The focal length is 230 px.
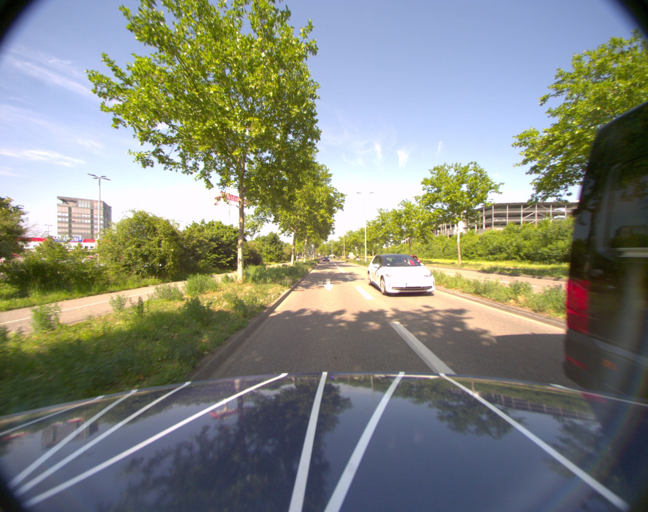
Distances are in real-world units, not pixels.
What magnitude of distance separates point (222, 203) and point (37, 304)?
6.96 metres

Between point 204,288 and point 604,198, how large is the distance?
1031 cm

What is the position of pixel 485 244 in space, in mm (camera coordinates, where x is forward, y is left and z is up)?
(37318, -26245, 2258)

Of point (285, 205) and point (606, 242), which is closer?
point (606, 242)

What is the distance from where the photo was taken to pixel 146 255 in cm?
1260

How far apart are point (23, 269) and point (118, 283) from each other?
2.85 metres

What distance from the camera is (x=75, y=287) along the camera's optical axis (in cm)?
960

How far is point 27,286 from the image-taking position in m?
8.65

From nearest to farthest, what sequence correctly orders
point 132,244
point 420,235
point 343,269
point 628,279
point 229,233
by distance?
point 628,279, point 132,244, point 229,233, point 343,269, point 420,235

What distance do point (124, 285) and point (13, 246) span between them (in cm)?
433

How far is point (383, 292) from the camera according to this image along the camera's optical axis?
8.29 m

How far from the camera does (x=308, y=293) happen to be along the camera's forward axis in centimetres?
1004

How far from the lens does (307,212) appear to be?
22.6 m

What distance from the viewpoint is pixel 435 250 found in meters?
52.4

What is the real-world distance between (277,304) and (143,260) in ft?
35.5

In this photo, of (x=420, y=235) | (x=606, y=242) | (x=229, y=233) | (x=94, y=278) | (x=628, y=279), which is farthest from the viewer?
(x=420, y=235)

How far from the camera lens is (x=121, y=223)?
12.4 m

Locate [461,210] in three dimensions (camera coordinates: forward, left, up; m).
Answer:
(24.78, -14.82, 5.21)

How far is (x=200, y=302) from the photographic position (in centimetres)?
787

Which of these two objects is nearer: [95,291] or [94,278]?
[95,291]

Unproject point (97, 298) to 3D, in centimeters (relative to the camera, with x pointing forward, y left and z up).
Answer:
(935, 935, -162)

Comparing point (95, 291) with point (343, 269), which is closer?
point (95, 291)

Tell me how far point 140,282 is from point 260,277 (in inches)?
267
